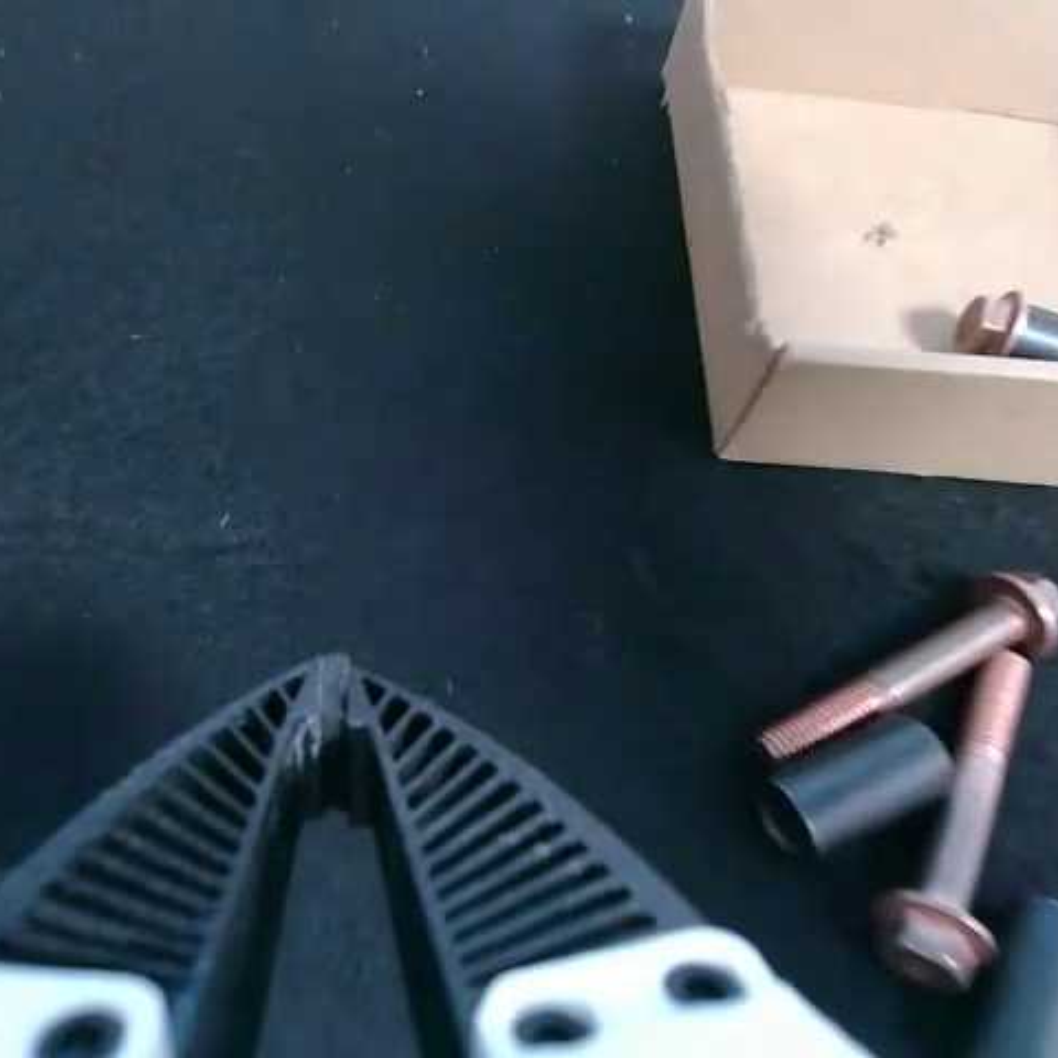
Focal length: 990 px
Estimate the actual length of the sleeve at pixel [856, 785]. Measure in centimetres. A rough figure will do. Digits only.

4

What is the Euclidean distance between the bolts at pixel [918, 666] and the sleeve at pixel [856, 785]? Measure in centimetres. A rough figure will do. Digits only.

3

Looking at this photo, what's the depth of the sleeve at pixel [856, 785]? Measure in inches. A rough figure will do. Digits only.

7

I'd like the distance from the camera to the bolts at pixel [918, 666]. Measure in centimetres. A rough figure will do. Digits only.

20

